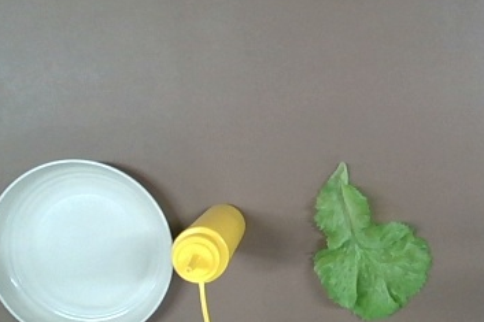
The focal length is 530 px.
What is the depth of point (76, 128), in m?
0.567
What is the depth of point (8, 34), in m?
0.556
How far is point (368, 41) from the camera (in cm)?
55.8
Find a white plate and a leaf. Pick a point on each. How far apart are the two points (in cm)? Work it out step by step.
White plate: at (78, 236), depth ≈ 57.3 cm
Leaf: at (373, 266), depth ≈ 57.0 cm
Difference across the image ≈ 32.0 cm
Depth difference = 57.3 - 57.0 = 0.3 cm
Straight-line distance = sqrt(difference across the image^2 + depth difference^2) = sqrt(32.0^2 + 0.3^2) = 32.0 cm
